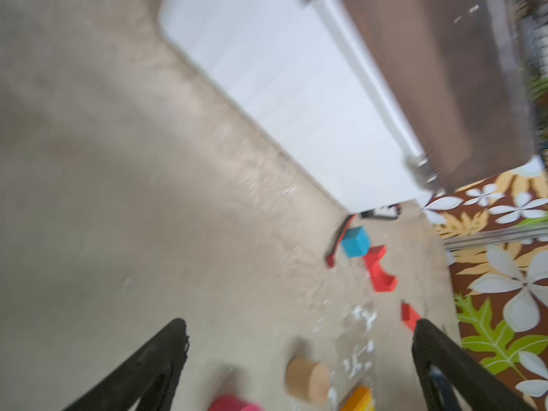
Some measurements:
(1) Of the two upright gridlines in a rule-of-thirds overlay, which one, right or left, is more distant from the red block at (385, 283)?
Solution: left
(2) Judging sizes from this photo as if everything were the same distance away, would you overestimate or underestimate the size of the tan cylinder at (307, 374) relative to the red block at (385, 283)?
Solution: overestimate
(3) If the photo were rotated 90 degrees clockwise, which would be further left: the red block at (385, 283) or the tan cylinder at (307, 374)?
Solution: the tan cylinder
(4) In a nearest-first ordering of the tan cylinder at (307, 374) and the red block at (385, 283) by distance from the camera, would placing the red block at (385, 283) first be wrong or correct?
Solution: wrong
